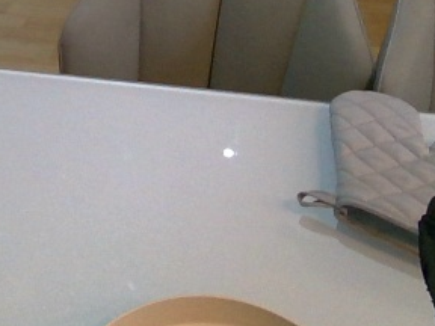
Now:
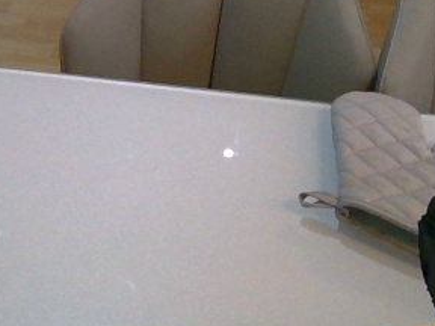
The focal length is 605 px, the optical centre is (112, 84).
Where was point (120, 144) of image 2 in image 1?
[118, 144]
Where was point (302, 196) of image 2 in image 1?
[301, 196]
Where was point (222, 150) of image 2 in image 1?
[222, 149]
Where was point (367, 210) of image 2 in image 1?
[366, 209]
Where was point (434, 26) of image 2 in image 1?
[432, 25]
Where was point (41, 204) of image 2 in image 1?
[40, 205]
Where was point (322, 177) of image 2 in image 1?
[320, 176]
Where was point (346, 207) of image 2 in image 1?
[345, 206]
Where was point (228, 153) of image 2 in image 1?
[228, 152]
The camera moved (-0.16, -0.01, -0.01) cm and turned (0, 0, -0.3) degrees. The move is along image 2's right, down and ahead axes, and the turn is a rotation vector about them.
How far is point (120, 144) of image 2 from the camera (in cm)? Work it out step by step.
Same point in image 1: (118, 144)
Lens distortion: small
Without the rotation = (118, 144) rotated by (0, 0, 0.3) degrees = (118, 144)
Parallax in x = 118 − 120 = -2 px, too small to triangulate
Estimated depth ≈ 70.7 cm
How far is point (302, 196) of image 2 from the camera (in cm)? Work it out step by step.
Same point in image 1: (301, 196)
Lens distortion: small
Without the rotation = (301, 196) rotated by (0, 0, 0.3) degrees = (300, 197)
Parallax in x = 300 − 302 = -2 px, too small to triangulate
Estimated depth ≈ 60.3 cm
